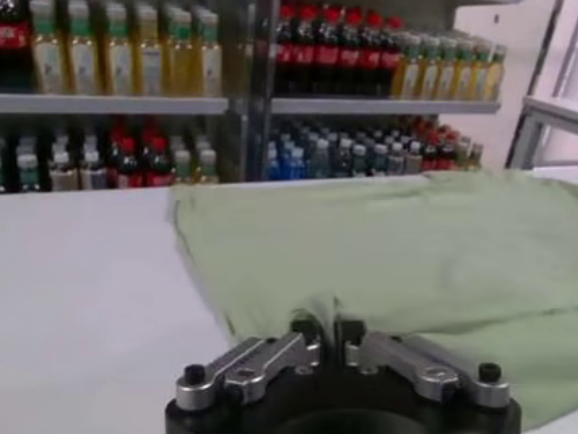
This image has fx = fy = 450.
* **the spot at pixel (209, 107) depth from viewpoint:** 1.131 metres
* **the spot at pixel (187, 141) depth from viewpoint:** 1.293 metres
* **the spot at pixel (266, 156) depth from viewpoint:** 1.187 metres
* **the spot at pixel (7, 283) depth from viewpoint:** 0.309 metres
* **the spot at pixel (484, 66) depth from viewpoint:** 1.448 metres
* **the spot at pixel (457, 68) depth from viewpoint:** 1.409 metres
